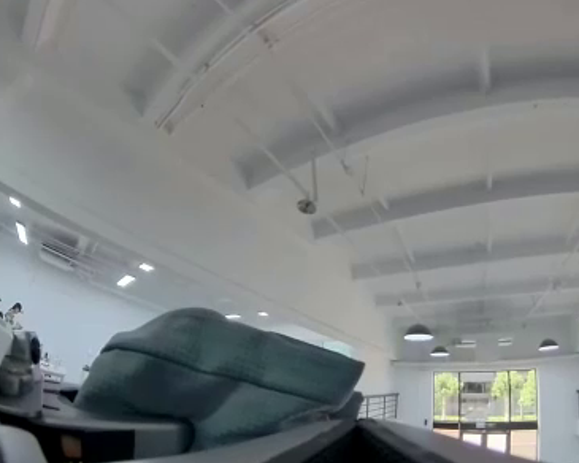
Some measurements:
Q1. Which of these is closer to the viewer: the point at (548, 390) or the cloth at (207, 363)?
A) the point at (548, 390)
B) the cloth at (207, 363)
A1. B

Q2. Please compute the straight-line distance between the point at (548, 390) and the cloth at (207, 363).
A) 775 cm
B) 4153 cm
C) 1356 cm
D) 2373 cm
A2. A

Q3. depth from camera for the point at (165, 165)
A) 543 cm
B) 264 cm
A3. B

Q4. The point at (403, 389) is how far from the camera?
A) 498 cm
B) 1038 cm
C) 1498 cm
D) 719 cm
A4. A

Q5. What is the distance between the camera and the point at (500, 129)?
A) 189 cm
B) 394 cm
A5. A

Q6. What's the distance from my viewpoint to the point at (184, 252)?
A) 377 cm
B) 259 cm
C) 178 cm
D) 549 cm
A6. B

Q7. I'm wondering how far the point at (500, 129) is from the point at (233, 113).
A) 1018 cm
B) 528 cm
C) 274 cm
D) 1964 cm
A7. C

